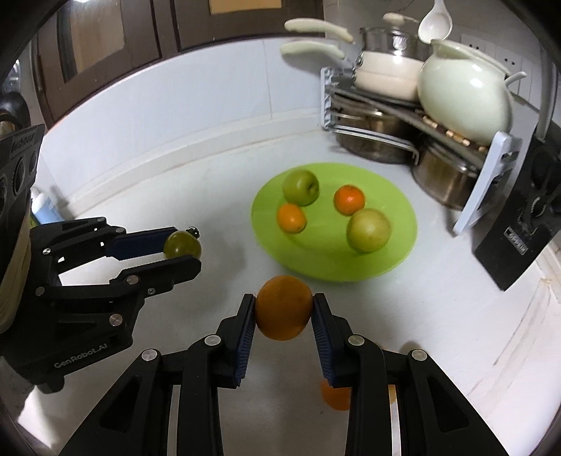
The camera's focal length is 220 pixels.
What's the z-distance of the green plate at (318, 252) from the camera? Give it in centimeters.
24.4 centimeters
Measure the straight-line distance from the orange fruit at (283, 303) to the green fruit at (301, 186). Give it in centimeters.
19.9 centimeters
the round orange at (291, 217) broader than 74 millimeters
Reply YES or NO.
NO
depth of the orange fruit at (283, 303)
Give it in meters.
0.102 meters
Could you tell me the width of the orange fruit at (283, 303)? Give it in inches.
1.1 inches
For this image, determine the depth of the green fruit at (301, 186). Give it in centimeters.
27.2 centimeters
